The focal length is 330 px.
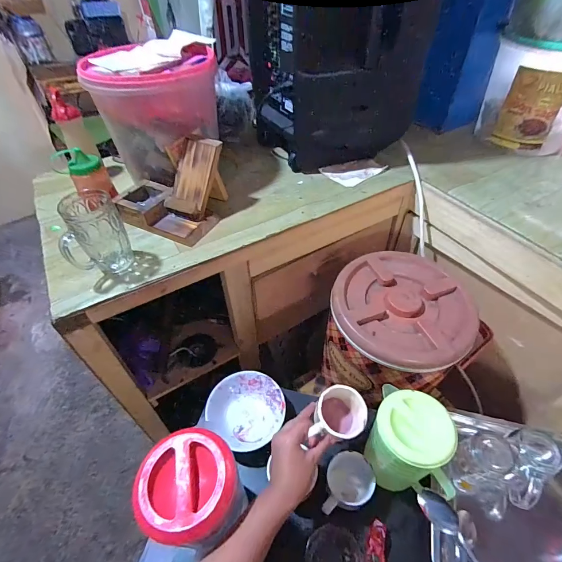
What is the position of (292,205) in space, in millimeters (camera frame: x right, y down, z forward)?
(24, -164, 714)

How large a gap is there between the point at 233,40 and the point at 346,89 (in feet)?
1.837

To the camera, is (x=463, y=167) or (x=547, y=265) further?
(x=463, y=167)

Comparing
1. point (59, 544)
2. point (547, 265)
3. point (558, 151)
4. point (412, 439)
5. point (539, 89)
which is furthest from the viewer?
point (59, 544)

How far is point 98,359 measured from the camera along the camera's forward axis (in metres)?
0.625

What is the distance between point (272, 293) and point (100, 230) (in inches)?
14.65

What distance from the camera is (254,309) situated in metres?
0.758

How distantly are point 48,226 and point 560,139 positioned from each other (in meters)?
1.240

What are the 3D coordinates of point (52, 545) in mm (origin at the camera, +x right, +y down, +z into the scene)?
(-802, 927, 1153)

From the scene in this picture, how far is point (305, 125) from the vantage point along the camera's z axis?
739mm

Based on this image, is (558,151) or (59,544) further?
(59,544)

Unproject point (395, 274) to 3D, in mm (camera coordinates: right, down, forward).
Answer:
(240, -14, 688)

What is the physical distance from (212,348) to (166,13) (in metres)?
1.174

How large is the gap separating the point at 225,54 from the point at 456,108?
710 millimetres

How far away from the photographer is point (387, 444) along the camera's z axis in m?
0.479

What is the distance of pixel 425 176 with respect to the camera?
76.8 centimetres

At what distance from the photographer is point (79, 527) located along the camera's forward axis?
3.941 ft

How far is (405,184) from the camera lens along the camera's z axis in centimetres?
78.6

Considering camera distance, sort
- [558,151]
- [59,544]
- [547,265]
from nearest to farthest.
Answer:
[547,265] → [558,151] → [59,544]

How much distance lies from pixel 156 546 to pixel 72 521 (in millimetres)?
1176

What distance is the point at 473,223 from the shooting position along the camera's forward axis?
69.0 centimetres

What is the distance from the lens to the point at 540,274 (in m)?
0.597

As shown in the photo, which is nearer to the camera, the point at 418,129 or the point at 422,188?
the point at 422,188
